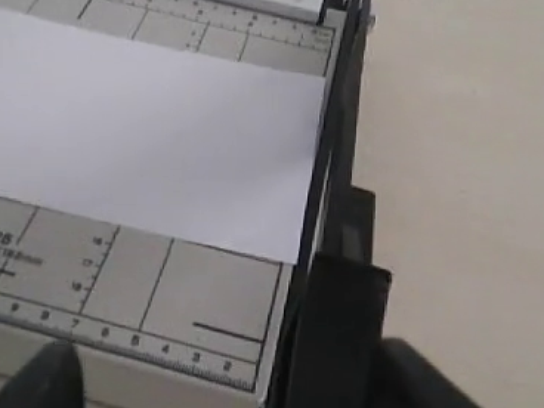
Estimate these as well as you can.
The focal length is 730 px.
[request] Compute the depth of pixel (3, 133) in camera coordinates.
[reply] Maybe 27.8 centimeters.
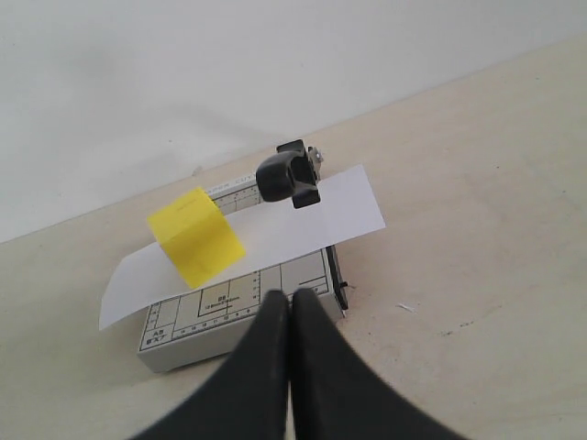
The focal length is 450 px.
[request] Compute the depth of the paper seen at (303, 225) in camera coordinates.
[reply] Maybe 43.9 centimeters.
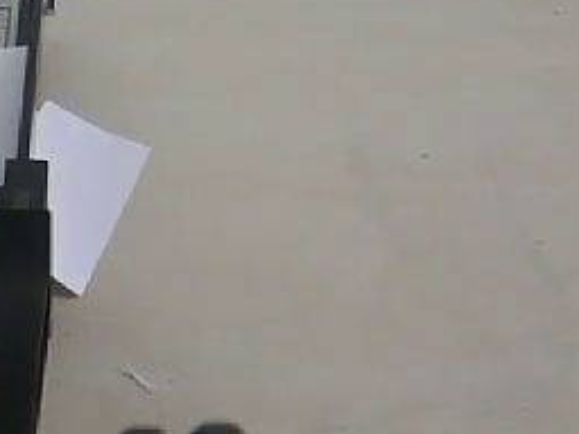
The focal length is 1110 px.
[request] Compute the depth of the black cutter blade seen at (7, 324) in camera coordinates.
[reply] Maybe 28.0 centimeters.
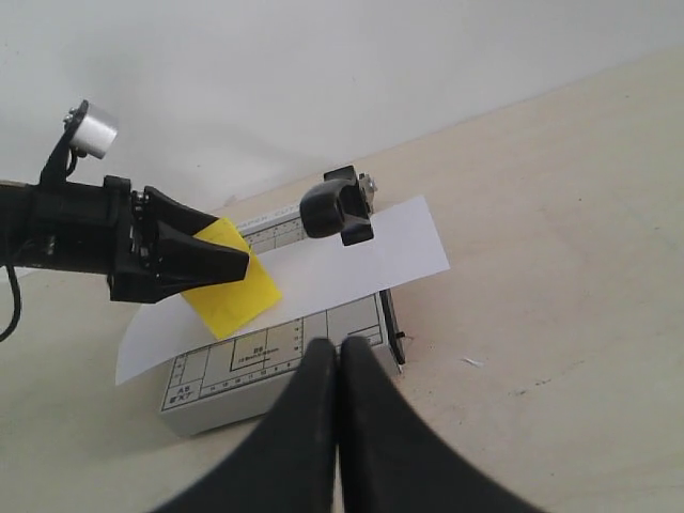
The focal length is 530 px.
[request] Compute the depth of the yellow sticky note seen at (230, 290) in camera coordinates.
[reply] Maybe 40.8 centimeters.
